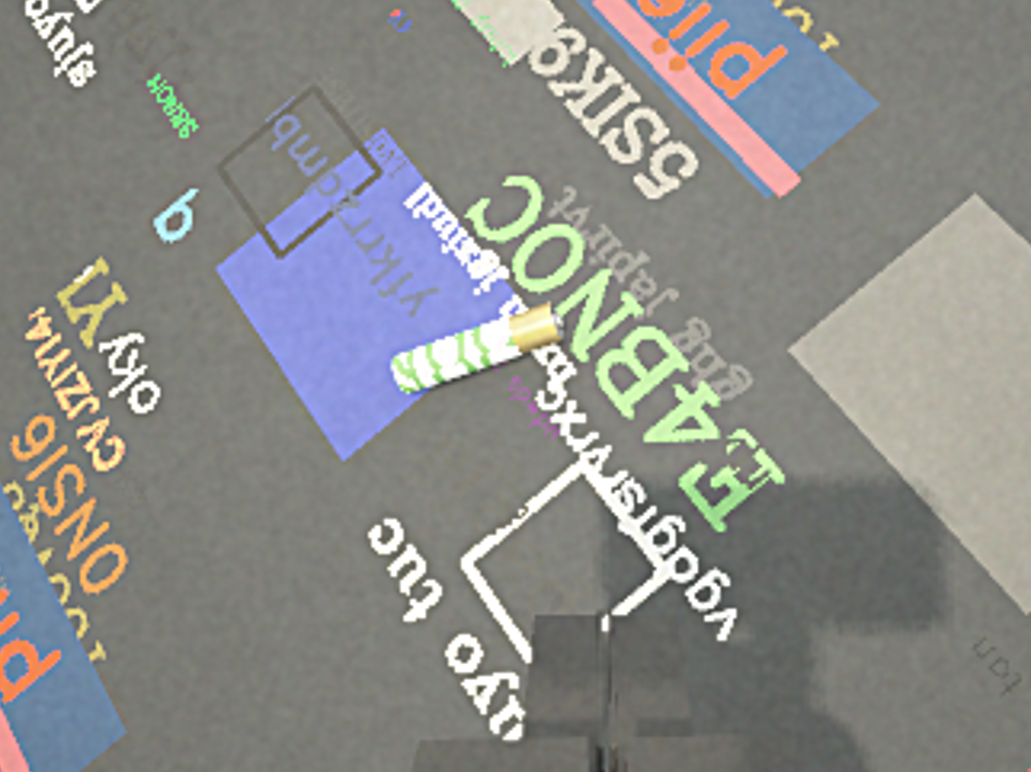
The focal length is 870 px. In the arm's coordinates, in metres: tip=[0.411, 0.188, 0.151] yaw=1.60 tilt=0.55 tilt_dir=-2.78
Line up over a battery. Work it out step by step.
Battery: at (478, 347)
Where the gripper would land: (666, 599)
Offset right in the image ≈ -0.045 m
Offset up in the image ≈ 0.061 m
Image right, in the arm's axes = (cos(yaw), sin(yaw)) = (cos(1.60), sin(1.60)) = (-0.029, 1.000)
Image up, in the arm's axes = (-sin(yaw), cos(yaw)) = (-1.000, -0.029)
Move = offset right × image right + offset up × image up = -0.045 × (-0.029, 1.000) + 0.061 × (-1.000, -0.029) = (-0.060, -0.047) m
Goal = tip + move = (0.411, 0.188) + (-0.060, -0.047) = (0.351, 0.141) m
Distance to move = √((-0.060)² + (-0.047)²) = 0.076 m
Lined up to begin with (within 0.02 m)? 0.076 ≥ 0.02, so no
